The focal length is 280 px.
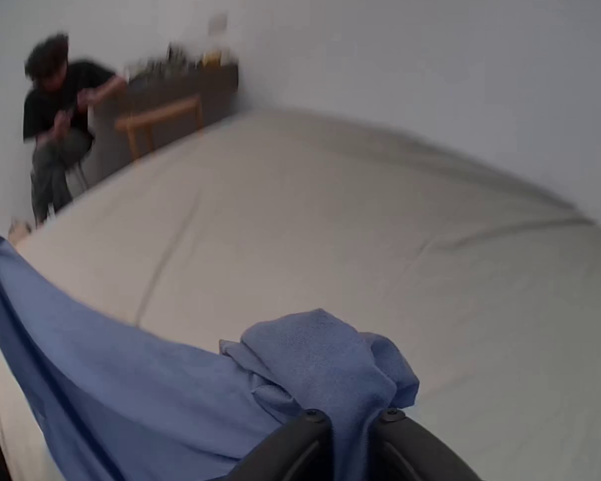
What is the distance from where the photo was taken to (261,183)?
2.471ft

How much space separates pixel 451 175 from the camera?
2.644ft

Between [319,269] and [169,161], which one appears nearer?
[319,269]

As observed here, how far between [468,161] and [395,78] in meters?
0.433

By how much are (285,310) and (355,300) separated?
0.379 ft

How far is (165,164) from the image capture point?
0.921 metres

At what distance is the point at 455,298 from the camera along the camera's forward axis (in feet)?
1.423

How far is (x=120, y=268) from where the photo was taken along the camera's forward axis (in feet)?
1.757

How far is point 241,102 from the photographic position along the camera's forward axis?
5.060 ft

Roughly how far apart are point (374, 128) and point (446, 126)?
308mm

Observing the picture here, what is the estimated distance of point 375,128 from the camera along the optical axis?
112.7 cm

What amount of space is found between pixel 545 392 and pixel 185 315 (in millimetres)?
599

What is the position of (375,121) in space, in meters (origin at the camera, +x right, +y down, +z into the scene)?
(0.294, -0.515, 1.112)

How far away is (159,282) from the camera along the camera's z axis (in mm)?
498

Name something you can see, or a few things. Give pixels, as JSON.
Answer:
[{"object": "shirt", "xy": [171, 393]}]

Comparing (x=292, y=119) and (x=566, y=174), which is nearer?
(x=566, y=174)

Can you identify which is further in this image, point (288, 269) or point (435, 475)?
point (288, 269)

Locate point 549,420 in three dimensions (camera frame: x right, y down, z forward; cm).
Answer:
(35.4, 25.7, 23.7)
